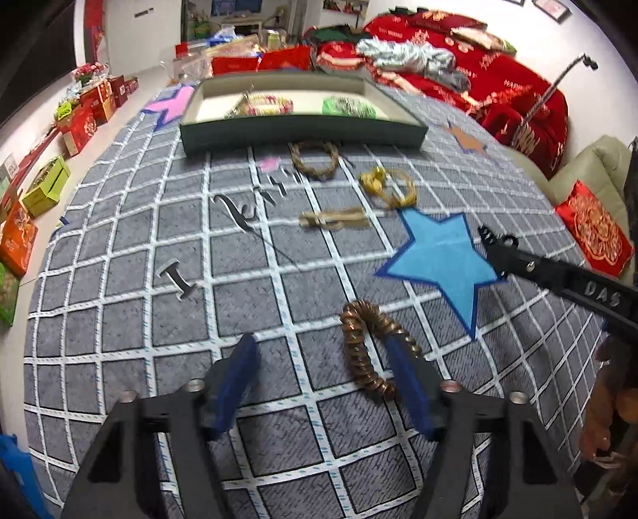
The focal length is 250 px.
- I'm wondering how far the desk at column 120, row 319 is from the point at column 302, row 278. Tell me briefly.
- It comes to 4.9 inches.
- Estimate, in the real 3D scene, the distance from the point at column 523, row 259 to the point at column 325, row 323. Tell me briefly.
- approx 5.2 inches
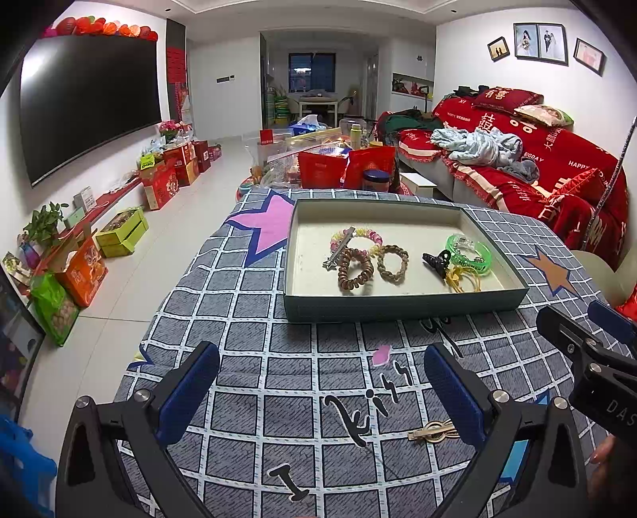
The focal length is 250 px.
- I'm wondering how far the gold hair clip at column 432, row 430 is from the point at column 312, row 326. Tell me briefly.
- It comes to 5.7 inches.
- Estimate, in the real 3D scene, the distance from the shallow grey-green tray at column 398, row 307 to the point at column 201, row 311. Tell me briefly.
- approx 7.9 inches
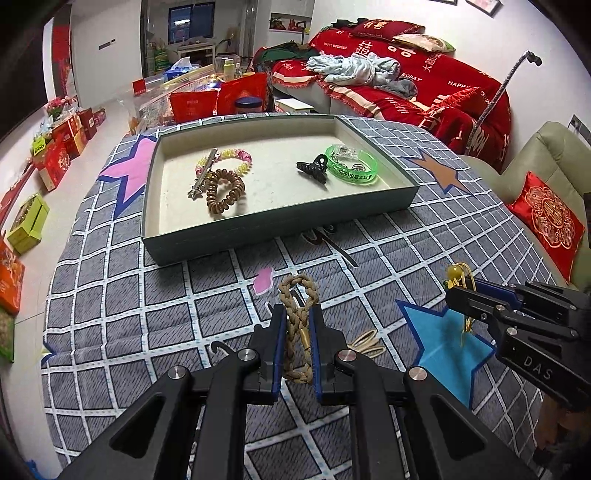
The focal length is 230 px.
- I'm wondering how far the silver clip at column 203, row 174 is from the shallow green-walled tray at column 281, row 221. Tell me briefly.
- It comes to 4.5 inches.
- Estimate, in the real 3D scene, the distance from the point at column 293, row 247 to the point at column 245, row 370. Tell me briefly.
- approx 5.4 inches
